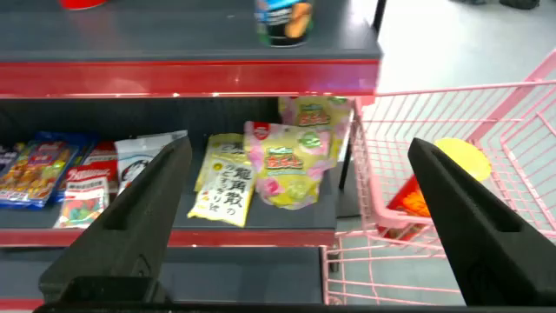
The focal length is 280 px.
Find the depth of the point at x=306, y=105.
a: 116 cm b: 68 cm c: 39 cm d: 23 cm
b: 68 cm
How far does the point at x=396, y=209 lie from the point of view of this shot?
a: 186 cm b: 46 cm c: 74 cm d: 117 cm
b: 46 cm
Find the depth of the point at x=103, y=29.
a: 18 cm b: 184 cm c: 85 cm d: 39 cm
d: 39 cm
